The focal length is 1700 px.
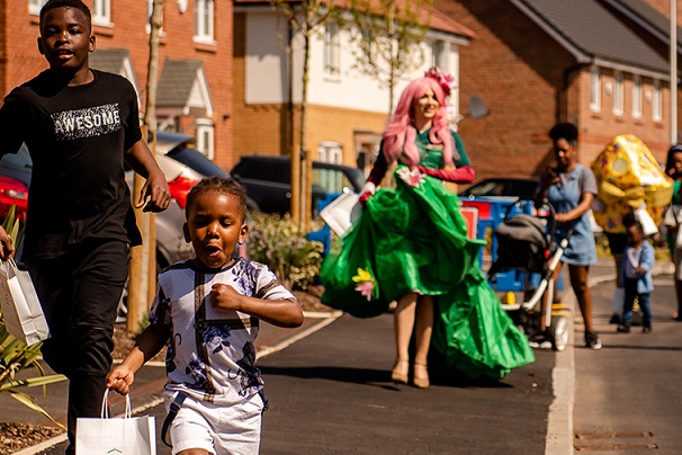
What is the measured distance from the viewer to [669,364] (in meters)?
14.0

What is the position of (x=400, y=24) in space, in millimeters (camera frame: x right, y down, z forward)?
(1138, -3912, 32589)

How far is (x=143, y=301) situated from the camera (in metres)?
12.1

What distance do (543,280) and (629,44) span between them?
4947 cm

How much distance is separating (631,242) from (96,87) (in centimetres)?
1040

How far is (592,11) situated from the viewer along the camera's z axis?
6212 cm

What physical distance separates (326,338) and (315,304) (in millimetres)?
3477

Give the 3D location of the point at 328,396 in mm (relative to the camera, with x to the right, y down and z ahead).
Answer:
(-77, 1014, 10195)

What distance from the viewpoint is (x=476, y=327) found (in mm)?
10897

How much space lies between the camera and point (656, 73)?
61991mm

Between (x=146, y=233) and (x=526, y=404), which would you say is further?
(x=146, y=233)

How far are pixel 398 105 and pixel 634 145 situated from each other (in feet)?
22.0

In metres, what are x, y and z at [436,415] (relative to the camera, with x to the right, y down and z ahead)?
(0.55, 1.08, 9.77)

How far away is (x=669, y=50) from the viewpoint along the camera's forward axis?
64.9m

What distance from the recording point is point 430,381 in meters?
11.4

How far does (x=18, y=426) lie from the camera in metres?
8.28

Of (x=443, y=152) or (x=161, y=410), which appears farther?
(x=443, y=152)

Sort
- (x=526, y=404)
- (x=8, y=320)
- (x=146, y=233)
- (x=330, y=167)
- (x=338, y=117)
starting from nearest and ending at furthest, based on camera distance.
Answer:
(x=8, y=320), (x=526, y=404), (x=146, y=233), (x=330, y=167), (x=338, y=117)

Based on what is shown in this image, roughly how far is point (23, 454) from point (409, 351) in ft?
13.4

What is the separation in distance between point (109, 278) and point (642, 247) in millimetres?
10417

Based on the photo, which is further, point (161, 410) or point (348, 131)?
point (348, 131)

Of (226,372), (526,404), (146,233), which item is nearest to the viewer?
(226,372)

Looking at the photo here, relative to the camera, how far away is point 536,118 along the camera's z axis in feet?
182
